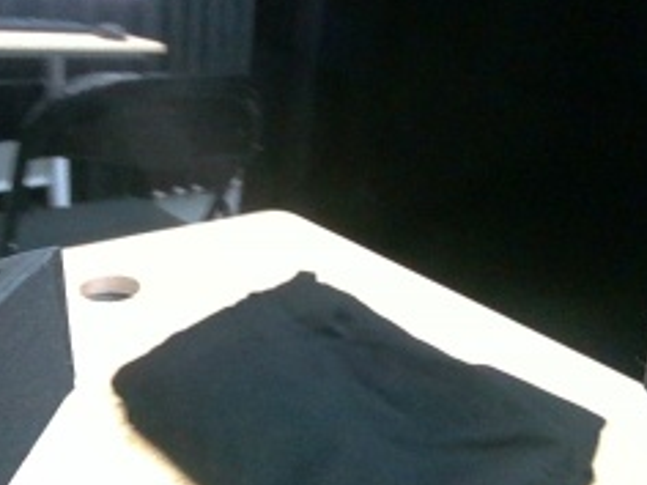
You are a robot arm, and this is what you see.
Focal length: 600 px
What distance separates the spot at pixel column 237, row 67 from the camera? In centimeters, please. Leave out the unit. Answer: 246.8
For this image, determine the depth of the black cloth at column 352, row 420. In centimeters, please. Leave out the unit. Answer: 30.4
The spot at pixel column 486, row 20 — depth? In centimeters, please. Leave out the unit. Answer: 119.3
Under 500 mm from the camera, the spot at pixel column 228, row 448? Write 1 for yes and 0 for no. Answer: 1
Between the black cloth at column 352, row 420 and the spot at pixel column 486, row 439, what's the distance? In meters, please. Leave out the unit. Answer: 0.066
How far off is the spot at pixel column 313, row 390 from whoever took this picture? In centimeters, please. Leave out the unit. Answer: 31.8
